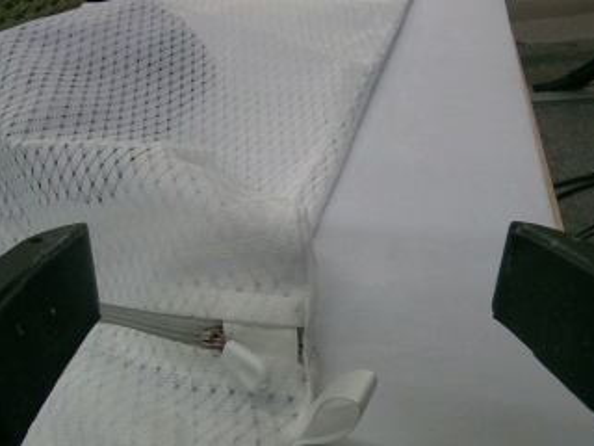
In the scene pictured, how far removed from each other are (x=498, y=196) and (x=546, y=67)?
56.35 inches

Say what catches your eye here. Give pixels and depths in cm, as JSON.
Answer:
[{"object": "grey zipper tape", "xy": [158, 324], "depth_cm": 15.5}]

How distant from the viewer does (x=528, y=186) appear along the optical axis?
177mm

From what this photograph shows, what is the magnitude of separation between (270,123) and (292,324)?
136mm

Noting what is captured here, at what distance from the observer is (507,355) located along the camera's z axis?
0.134 metres

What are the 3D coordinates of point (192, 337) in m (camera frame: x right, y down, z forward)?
(-0.040, 0.043, 0.150)

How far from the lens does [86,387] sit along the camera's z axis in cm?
14.8

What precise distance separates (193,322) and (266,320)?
29 millimetres

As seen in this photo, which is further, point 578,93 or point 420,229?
point 578,93

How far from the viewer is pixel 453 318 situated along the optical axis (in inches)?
5.74

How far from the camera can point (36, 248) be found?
74 mm

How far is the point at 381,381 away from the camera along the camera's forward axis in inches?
5.35

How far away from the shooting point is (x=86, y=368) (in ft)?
0.499

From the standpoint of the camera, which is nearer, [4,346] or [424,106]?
[4,346]

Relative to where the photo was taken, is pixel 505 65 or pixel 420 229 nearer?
pixel 420 229

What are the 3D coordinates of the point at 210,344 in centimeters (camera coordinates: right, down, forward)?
(-3.2, 4.5, 14.7)

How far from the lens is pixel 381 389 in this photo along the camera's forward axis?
13.4 cm

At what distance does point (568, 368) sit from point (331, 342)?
8.3 centimetres
